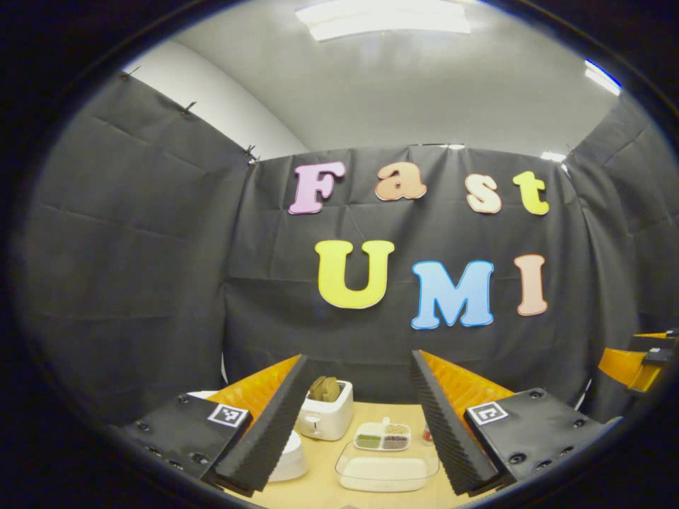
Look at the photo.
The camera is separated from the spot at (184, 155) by 86.2 cm.
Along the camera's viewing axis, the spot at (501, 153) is 93.2 cm out.
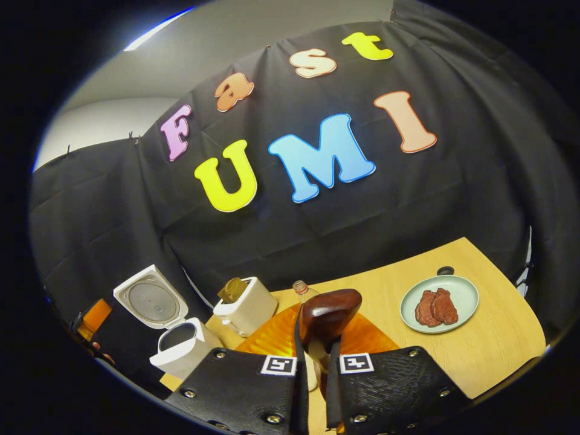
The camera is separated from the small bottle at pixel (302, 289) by 41.0 cm.
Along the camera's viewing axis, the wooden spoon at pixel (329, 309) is 8.6 cm out.
